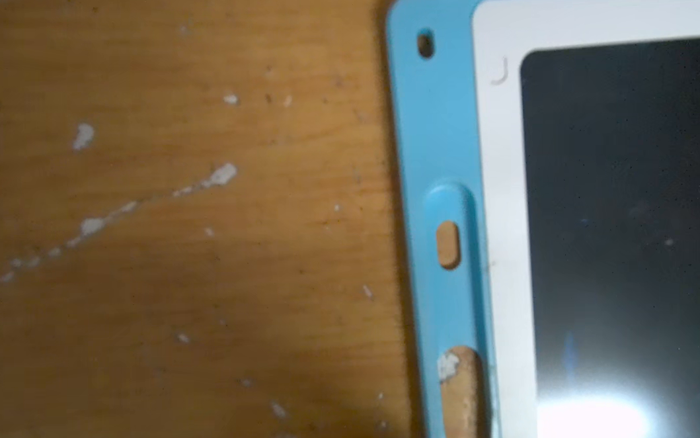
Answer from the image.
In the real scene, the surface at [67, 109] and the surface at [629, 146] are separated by 10.4 centimeters, point to point.
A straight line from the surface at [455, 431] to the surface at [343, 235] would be 4.5 centimeters long.
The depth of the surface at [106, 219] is 8.8 centimeters.
